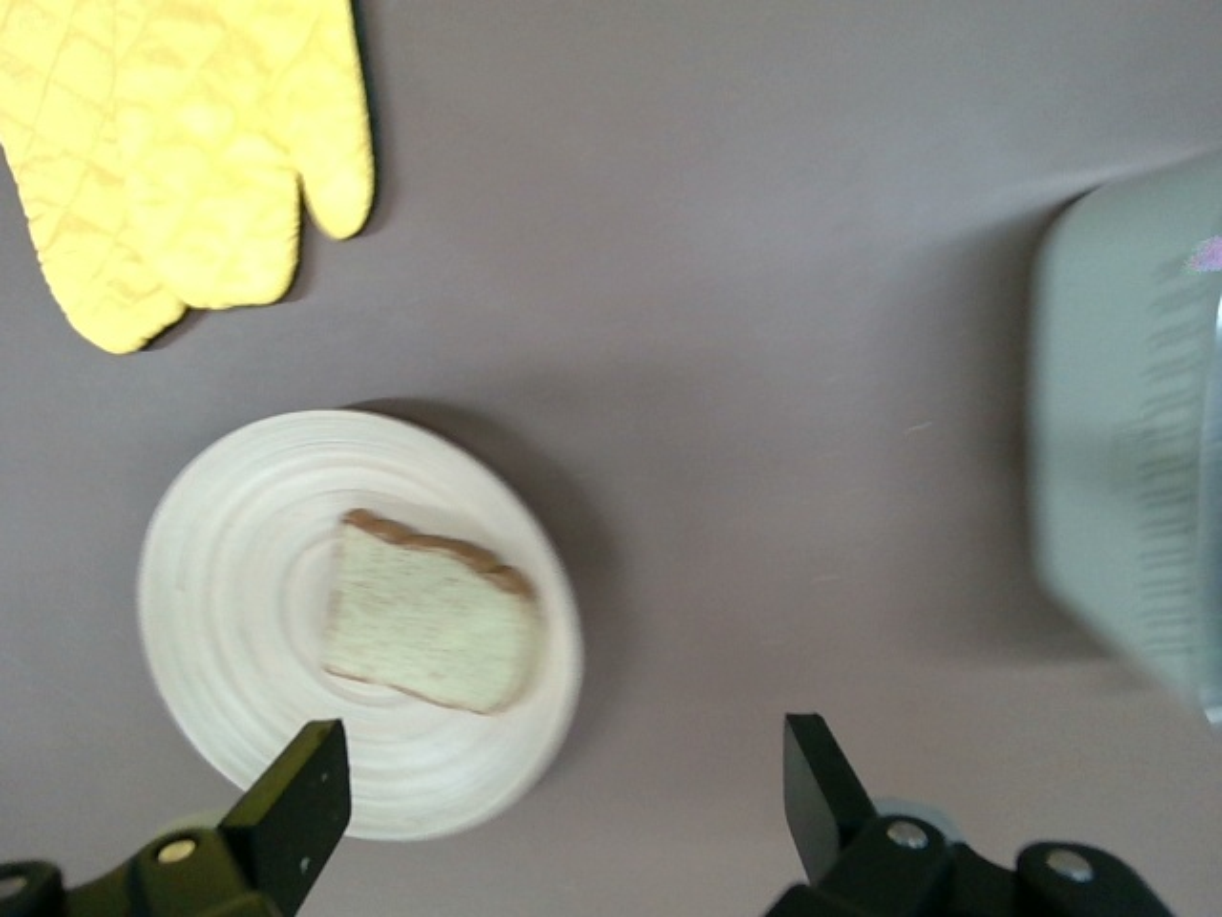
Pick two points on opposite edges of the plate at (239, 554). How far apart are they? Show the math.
Real span ≈ 30.3 cm
Edges: (147, 530), (572, 710)
Span in pixels = sqrt((572 - 147)^2 + (710 - 530)^2) = 462 px
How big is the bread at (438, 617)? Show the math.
Real span ≈ 14.8 cm
Edges: (334, 587), (542, 647)
Span in pixels = sqrt((542 - 334)^2 + (647 - 587)^2) = 216 px
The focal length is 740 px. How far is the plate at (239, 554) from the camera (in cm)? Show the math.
Distance from the camera = focal length * real span / span in pixels = 740 * 30.3 / 462 = 48.5 cm
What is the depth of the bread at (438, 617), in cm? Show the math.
Distance from the camera = focal length * real span / span in pixels = 740 * 14.8 / 216 = 50.7 cm
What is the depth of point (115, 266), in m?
0.464
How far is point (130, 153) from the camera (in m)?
0.437
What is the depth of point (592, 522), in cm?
48.5
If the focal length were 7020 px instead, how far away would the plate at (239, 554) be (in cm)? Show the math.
Distance from the camera = focal length * real span / span in pixels = 7020 * 30.3 / 462 = 460.4 cm
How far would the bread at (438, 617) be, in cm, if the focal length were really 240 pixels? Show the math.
Distance from the camera = focal length * real span / span in pixels = 240 * 14.8 / 216 = 16.4 cm
